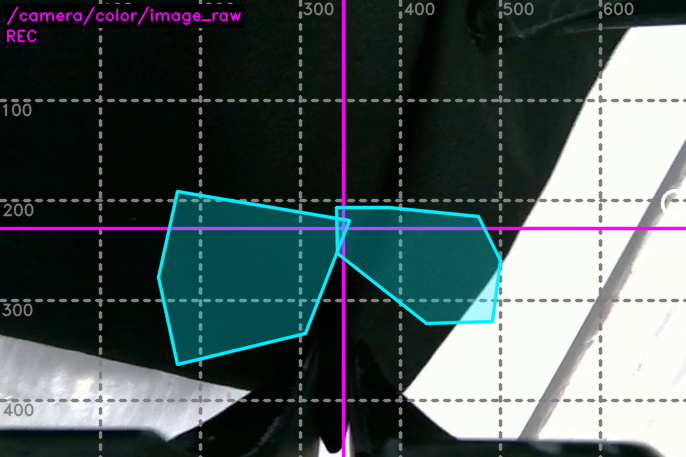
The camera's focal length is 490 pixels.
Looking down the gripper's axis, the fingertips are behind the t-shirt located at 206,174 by 1.5 cm.
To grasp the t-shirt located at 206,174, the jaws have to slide left.
